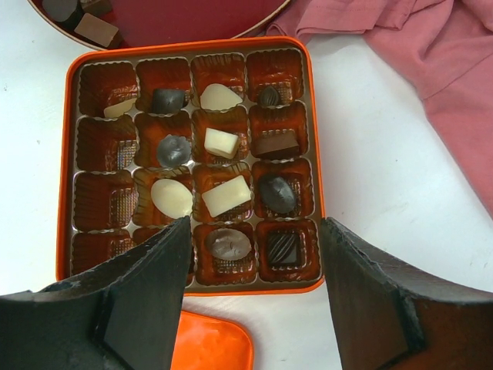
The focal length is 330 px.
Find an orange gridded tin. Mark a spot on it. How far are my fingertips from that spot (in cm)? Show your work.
Where the fingertips would meet: at (254, 223), depth ≈ 15.0 cm
Orange gridded tin: at (111, 217), depth ≈ 27.5 cm
Forward = object depth - fingertip depth = 27.5 - 15.0 = 12.5 cm
Right of the fingertips ≈ -12.0 cm
Down from the fingertips ≈ 0.9 cm
Total distance = sqrt(forward^2 + right^2 + down^2) = sqrt(12.5^2 + (-12.0)^2 + 0.9^2) = 17.4 cm
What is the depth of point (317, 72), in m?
0.301
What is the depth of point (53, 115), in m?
0.304
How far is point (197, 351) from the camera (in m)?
0.258
